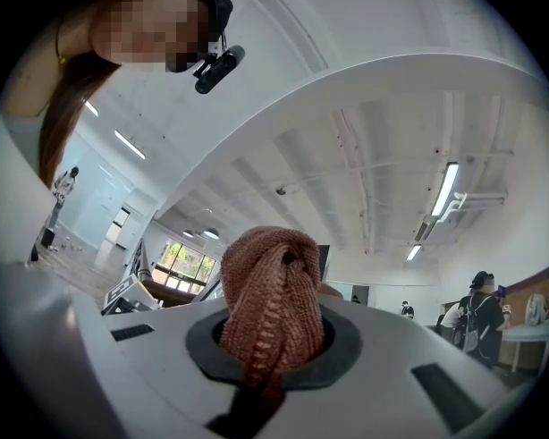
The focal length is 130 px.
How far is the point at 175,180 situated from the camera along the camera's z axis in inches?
186.98

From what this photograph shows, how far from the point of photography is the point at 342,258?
616.9cm

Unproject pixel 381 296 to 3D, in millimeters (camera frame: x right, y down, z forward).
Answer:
(4354, 3122, 4166)

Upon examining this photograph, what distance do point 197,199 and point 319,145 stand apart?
19.197 feet

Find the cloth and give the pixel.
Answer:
(273, 294)

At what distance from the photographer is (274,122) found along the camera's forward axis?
89.8cm

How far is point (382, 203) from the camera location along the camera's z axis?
276.1 cm

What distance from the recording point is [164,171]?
14.655 ft

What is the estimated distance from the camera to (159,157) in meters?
3.99

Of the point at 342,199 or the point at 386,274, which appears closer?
the point at 342,199

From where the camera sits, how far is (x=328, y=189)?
322.5 cm

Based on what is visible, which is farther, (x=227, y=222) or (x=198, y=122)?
(x=227, y=222)

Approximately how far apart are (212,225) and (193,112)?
6837 millimetres

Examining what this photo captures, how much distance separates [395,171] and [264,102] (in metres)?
2.80

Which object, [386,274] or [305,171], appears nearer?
[305,171]

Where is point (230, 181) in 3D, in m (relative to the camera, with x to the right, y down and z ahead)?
(-1.485, -1.264, 4.347)

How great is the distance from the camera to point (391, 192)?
2.44 metres

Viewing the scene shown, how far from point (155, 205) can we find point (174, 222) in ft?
10.55
